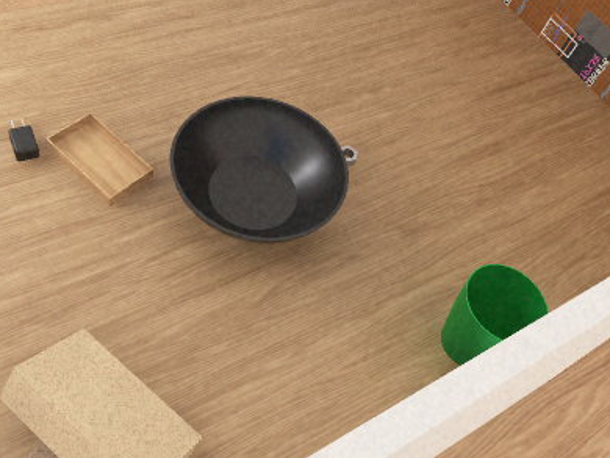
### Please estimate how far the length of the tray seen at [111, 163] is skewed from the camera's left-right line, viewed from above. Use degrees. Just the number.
40

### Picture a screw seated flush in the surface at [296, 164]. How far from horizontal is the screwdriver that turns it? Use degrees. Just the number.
48

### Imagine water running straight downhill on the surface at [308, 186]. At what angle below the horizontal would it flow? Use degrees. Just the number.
42

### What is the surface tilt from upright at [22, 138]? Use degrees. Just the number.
89

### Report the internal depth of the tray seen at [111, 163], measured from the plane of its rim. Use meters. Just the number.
0.017

